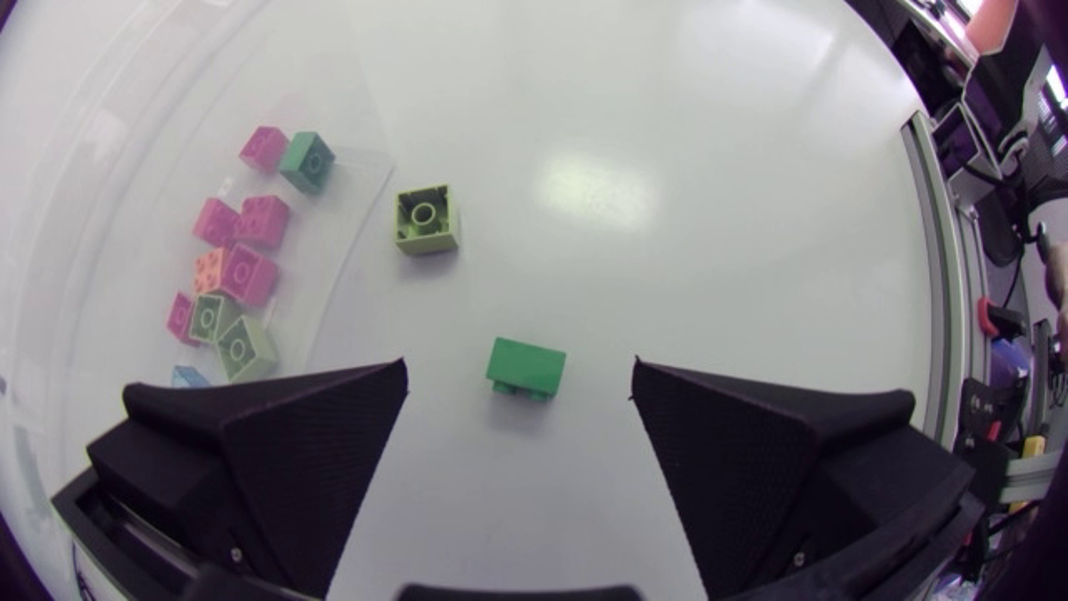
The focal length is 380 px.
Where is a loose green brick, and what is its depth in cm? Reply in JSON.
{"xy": [526, 366], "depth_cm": 15.8}
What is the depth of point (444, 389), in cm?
18.7
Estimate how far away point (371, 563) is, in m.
0.155
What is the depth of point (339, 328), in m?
0.203
